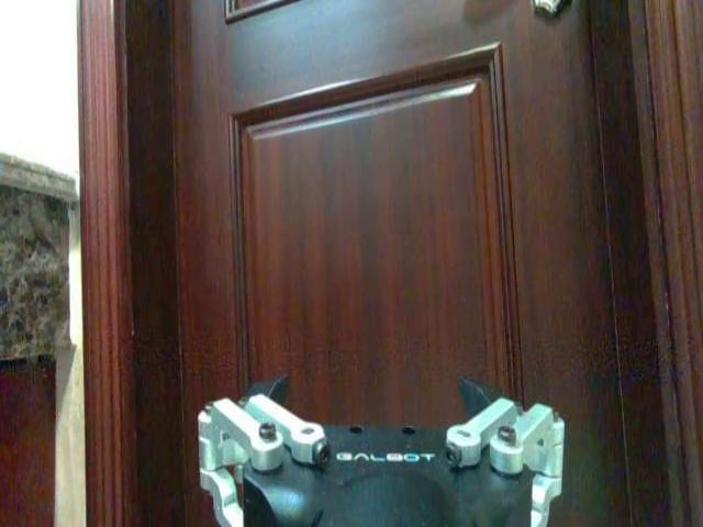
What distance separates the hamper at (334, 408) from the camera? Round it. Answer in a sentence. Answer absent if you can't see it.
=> absent
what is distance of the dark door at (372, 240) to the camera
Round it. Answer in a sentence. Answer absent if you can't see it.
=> It's about 56 cm away.
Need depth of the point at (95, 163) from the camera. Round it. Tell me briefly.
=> Roughly 55 cm from the viewpoint.
